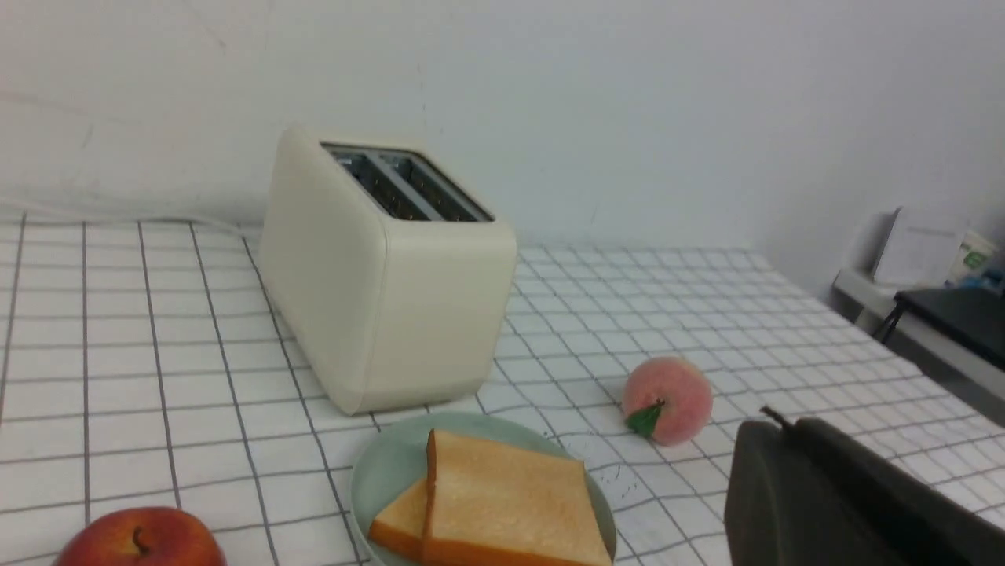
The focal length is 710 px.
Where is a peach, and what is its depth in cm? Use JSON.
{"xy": [668, 390], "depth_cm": 59.8}
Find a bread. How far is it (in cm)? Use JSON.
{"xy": [511, 517], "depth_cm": 43.4}
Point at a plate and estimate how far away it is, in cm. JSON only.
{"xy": [389, 468], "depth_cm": 50.5}
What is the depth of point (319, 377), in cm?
53.8
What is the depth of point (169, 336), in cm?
57.4
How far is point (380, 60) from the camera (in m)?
0.724
